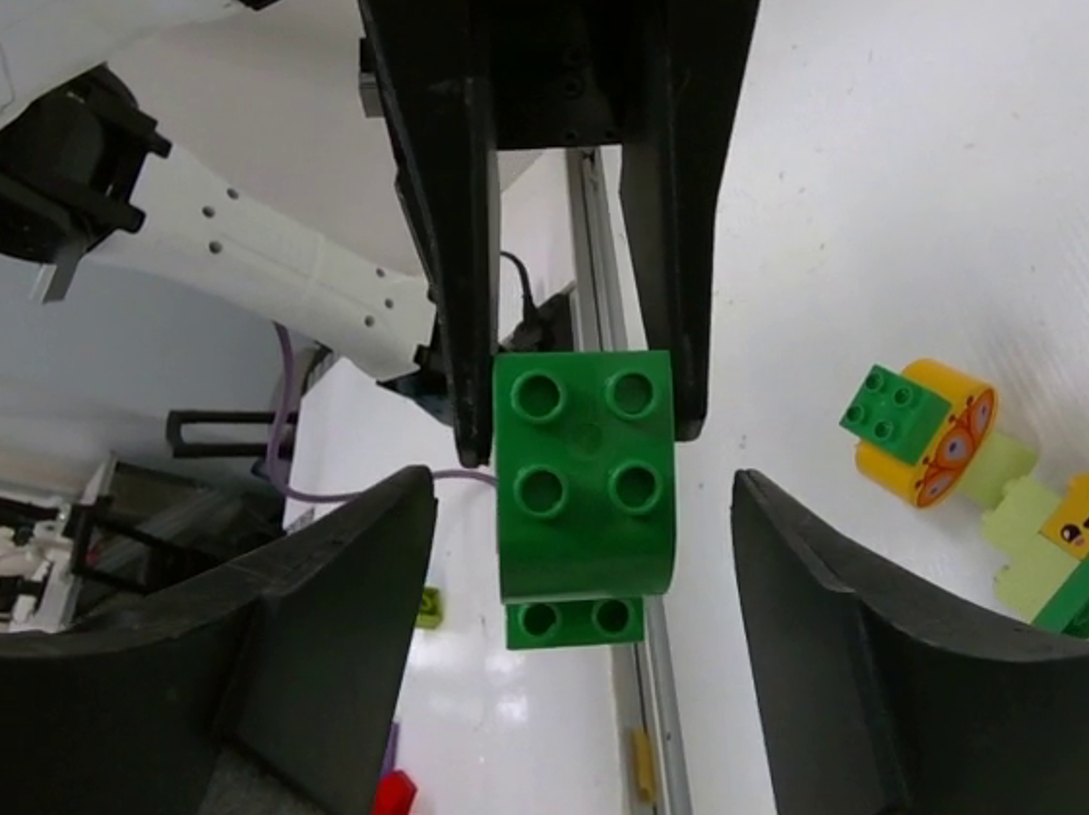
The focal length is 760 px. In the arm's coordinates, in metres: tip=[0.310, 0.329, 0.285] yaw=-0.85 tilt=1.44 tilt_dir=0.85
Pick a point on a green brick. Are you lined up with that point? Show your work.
Green brick: pixel (896, 415)
Spot straight below the gripper: (580, 483)
Offset right in the image ≈ -0.014 m (as if seen from straight overhead; perspective puts the point's pixel right of the landing spot)
Offset up in the image ≈ 0.090 m
Image right, in the arm's axes = (cos(yaw), sin(yaw)) = (cos(-0.85), sin(-0.85)) = (0.660, -0.751)
Image up, in the arm's axes = (-sin(yaw), cos(yaw)) = (0.751, 0.660)
Move = offset right · image right + offset up · image up = -0.014 · (0.660, -0.751) + 0.090 · (0.751, 0.660) = (0.058, 0.070) m
Goal = tip + move = (0.310, 0.329) + (0.058, 0.070) = (0.368, 0.399) m
Distance to move = √(0.058² + 0.070²) = 0.091 m
Lined up (within 0.02 m)? 0.091 ≥ 0.02, so no
